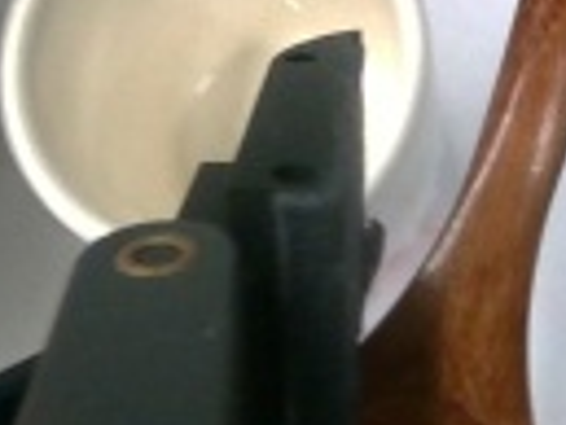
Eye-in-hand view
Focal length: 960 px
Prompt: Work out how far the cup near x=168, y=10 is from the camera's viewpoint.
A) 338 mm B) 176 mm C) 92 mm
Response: B

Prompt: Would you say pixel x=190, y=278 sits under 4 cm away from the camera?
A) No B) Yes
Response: A

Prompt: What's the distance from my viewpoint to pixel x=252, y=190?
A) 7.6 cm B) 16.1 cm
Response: A

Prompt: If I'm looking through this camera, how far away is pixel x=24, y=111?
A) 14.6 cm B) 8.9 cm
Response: A

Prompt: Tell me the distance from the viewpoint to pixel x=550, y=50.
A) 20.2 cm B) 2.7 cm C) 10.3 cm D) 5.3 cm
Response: C

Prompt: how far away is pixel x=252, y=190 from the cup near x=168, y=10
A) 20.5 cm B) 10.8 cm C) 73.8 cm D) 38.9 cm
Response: B

